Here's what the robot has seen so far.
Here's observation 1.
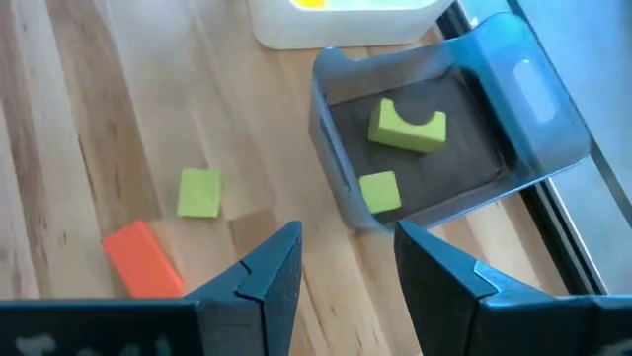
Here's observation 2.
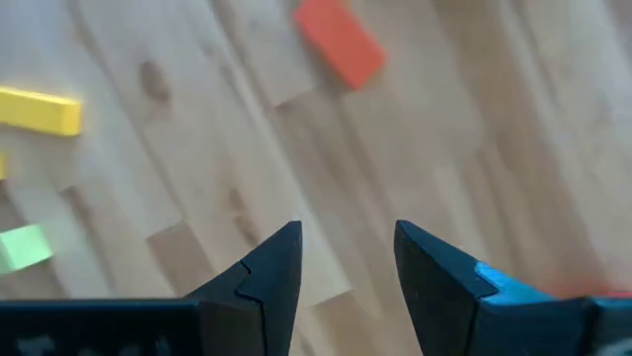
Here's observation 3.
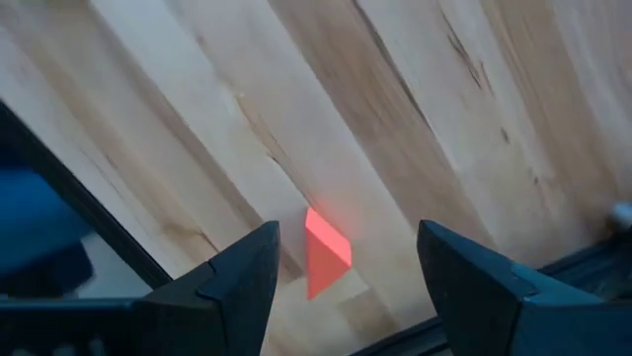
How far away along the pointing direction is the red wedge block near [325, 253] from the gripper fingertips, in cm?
8.4 cm in the pointing direction.

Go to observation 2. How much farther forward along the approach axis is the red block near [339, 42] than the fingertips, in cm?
It's 12.4 cm.

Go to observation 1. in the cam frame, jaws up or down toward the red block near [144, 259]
Should be down.

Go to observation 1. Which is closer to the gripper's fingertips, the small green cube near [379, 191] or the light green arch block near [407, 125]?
That's the small green cube.

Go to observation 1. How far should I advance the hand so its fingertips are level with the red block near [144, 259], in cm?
Approx. 9.5 cm.

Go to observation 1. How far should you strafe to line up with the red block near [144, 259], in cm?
Estimate: 13.6 cm to the left.

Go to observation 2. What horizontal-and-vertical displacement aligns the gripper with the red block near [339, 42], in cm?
Just 0.0 cm to the left and 6.6 cm up.

